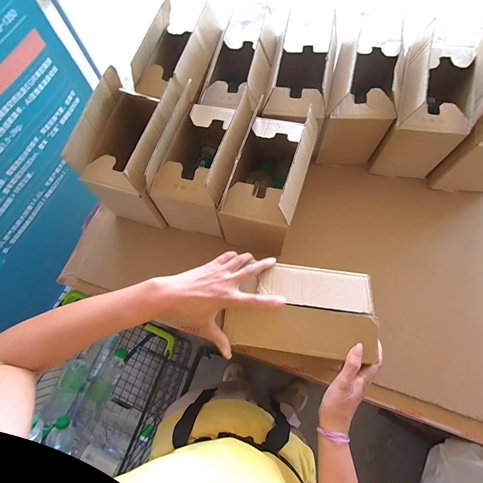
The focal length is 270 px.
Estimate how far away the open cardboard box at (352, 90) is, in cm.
60.9
